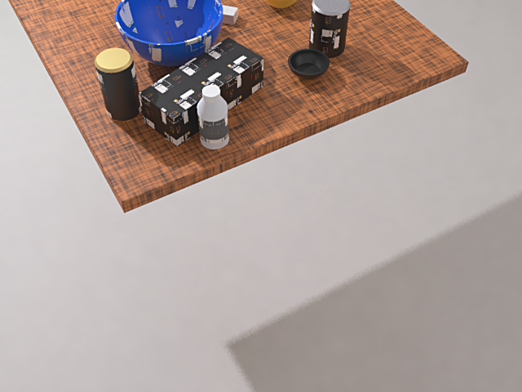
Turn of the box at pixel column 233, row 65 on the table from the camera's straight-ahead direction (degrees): 43
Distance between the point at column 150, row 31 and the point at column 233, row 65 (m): 0.249
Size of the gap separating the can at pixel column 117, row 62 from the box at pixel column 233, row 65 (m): 0.017
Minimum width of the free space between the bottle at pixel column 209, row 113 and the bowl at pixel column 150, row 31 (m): 0.133
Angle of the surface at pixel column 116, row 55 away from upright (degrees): 90
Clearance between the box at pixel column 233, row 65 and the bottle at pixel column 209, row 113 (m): 0.008
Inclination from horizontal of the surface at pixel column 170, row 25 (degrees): 42
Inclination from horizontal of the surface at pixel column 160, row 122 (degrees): 90
